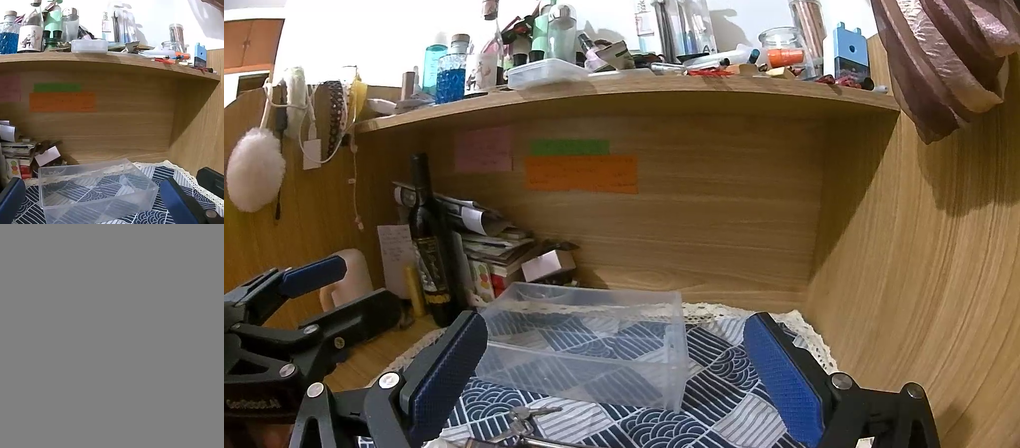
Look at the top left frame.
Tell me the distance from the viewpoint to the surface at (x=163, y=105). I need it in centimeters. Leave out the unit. 59.2
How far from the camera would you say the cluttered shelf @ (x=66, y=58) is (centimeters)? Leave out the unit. 26.7
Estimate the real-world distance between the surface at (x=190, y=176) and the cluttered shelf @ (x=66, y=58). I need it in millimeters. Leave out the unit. 514
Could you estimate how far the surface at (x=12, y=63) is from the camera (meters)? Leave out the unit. 0.255
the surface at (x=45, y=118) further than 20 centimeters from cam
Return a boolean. True
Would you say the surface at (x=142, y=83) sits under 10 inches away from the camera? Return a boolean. False
